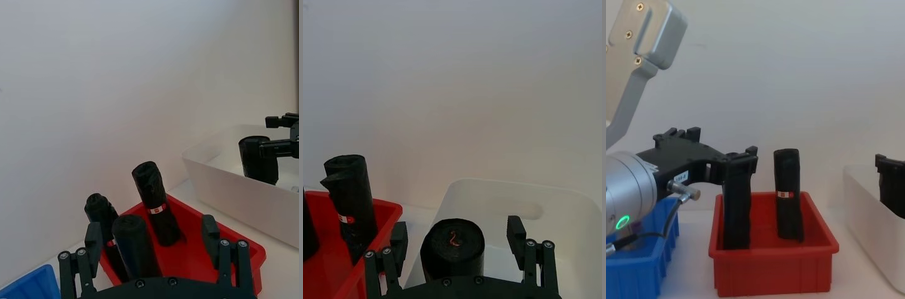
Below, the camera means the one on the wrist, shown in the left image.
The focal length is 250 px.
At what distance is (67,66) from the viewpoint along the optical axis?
45.6cm

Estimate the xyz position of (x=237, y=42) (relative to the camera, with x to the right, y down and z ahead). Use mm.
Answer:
(238, -291, 667)

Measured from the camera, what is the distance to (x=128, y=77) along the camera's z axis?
52.3 cm

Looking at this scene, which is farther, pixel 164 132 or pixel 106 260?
pixel 164 132

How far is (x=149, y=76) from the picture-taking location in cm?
54.8

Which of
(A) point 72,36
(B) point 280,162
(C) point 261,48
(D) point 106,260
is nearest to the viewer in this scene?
(D) point 106,260

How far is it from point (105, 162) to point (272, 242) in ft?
1.133

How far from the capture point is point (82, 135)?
49.5 cm

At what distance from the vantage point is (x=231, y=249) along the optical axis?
0.154 metres

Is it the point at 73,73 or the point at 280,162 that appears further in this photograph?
the point at 280,162

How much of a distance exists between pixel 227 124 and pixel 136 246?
523 mm

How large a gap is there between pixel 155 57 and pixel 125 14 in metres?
0.110

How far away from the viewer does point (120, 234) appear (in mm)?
273

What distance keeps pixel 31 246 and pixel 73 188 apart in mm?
140

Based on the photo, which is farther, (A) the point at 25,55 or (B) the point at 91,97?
(B) the point at 91,97

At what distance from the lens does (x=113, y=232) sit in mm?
280

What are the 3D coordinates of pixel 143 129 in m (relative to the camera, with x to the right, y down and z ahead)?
(-0.015, -0.047, 0.565)

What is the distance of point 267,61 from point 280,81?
0.306 ft

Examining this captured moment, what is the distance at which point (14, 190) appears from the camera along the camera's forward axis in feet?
1.462

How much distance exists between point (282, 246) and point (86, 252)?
360mm

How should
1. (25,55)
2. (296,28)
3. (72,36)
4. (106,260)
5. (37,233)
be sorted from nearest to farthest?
(106,260), (25,55), (72,36), (37,233), (296,28)

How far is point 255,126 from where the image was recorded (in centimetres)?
56.6

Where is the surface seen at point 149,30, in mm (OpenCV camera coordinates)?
(-1, -259, 528)
